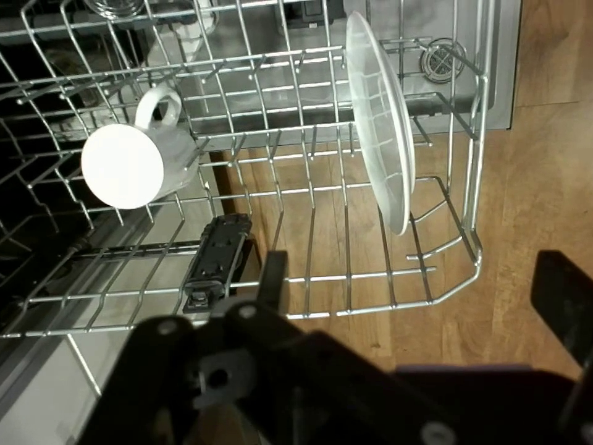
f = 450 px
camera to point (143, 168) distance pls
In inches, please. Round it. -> About 18 in
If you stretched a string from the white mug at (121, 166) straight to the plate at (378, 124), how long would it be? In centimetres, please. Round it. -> About 25 cm
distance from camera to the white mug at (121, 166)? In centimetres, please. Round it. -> About 45 cm
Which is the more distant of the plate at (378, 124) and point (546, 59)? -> Point (546, 59)
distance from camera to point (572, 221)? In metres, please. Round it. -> About 1.16 m
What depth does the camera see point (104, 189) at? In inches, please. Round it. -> About 18 in
